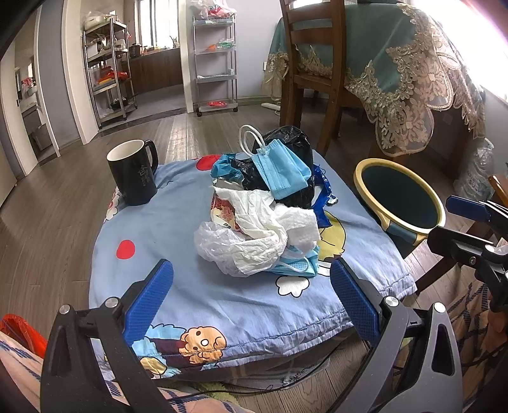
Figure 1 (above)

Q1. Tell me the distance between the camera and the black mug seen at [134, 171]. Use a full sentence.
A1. In camera coordinates, the black mug seen at [134, 171] has a depth of 31 cm.

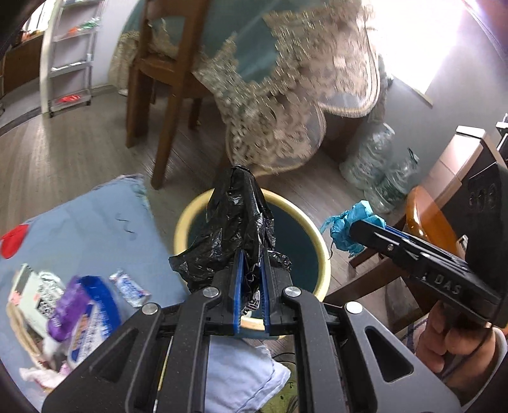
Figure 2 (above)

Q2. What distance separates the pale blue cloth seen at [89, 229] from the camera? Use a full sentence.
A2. Measured from the camera, the pale blue cloth seen at [89, 229] is 23 cm away.

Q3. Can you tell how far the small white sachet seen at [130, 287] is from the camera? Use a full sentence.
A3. The z-distance from the camera to the small white sachet seen at [130, 287] is 21 cm.

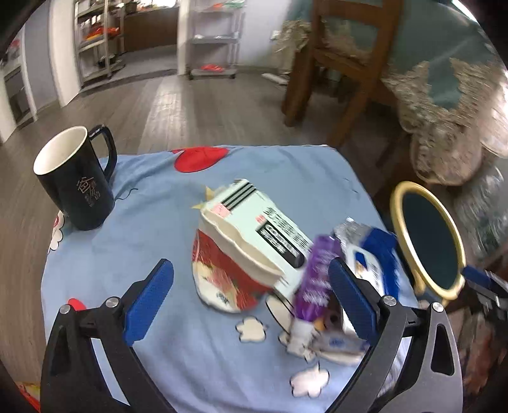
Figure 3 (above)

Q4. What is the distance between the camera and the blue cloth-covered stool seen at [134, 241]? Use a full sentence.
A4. The blue cloth-covered stool seen at [134, 241] is at a depth of 20 cm.

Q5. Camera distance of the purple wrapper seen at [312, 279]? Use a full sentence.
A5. From where the picture was taken, the purple wrapper seen at [312, 279] is about 17 cm away.

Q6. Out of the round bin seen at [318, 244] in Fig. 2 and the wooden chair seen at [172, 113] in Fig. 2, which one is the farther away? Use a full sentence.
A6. Measured from the camera, the farther of the round bin seen at [318, 244] in Fig. 2 and the wooden chair seen at [172, 113] in Fig. 2 is the wooden chair.

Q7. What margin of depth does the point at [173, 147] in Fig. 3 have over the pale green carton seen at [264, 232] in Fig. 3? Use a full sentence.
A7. Compared with the pale green carton seen at [264, 232] in Fig. 3, the point at [173, 147] in Fig. 3 is farther from the lens by 46 cm.

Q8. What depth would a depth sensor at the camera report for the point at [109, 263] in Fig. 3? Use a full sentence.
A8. The point at [109, 263] in Fig. 3 sits 18 cm from the camera.

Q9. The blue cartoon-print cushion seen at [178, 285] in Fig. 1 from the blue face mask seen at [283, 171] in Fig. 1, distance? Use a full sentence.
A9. From the blue cartoon-print cushion seen at [178, 285] in Fig. 1 to the blue face mask seen at [283, 171] in Fig. 1 it is 20 cm.

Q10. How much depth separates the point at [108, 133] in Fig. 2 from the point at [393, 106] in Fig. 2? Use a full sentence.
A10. Along the optical axis, the point at [393, 106] in Fig. 2 is offset behind the point at [108, 133] in Fig. 2 by 22 cm.

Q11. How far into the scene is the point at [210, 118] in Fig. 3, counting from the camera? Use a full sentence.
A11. From the lens, the point at [210, 118] in Fig. 3 is about 82 cm away.

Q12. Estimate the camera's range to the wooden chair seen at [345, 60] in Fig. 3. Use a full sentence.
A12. The camera sees the wooden chair seen at [345, 60] in Fig. 3 at a depth of 45 cm.

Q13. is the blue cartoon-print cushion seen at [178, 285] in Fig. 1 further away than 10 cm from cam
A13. Yes

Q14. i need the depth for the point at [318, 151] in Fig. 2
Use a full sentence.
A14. The z-distance from the camera to the point at [318, 151] in Fig. 2 is 137 cm.

